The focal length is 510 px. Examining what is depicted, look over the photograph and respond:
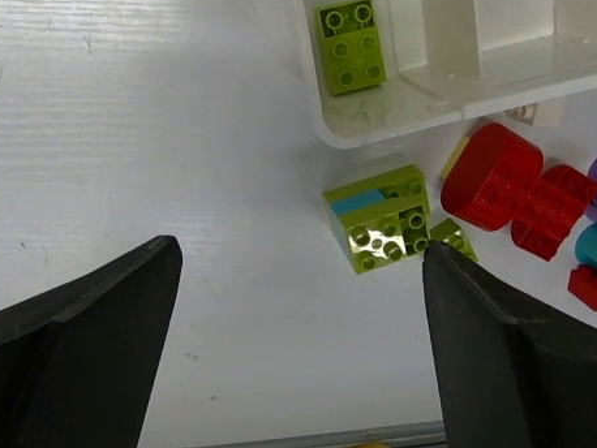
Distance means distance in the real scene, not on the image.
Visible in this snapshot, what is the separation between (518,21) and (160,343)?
0.288 metres

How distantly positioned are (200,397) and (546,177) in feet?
0.946

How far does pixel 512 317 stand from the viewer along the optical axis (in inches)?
3.44

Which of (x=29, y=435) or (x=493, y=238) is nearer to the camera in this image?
(x=29, y=435)

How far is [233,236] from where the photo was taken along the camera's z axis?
334 mm

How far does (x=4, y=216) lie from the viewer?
30.4 cm

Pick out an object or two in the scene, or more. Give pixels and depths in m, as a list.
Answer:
- striped green brick [377,218]: 0.284 m

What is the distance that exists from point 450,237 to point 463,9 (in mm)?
154

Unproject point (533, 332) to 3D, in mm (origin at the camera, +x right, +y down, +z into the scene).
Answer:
(37, 17, 79)

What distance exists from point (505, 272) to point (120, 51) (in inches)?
12.06

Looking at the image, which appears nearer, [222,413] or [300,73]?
[300,73]

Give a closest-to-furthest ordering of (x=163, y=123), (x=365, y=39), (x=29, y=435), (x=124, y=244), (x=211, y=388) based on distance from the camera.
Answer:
1. (x=29, y=435)
2. (x=365, y=39)
3. (x=163, y=123)
4. (x=124, y=244)
5. (x=211, y=388)

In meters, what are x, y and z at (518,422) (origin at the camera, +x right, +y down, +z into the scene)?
(0.033, 0.030, 0.077)

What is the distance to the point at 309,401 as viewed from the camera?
1.312 ft

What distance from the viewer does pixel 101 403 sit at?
0.102 metres

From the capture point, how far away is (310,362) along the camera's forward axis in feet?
1.264

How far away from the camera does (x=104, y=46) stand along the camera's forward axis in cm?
27.6

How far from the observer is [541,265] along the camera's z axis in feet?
1.275
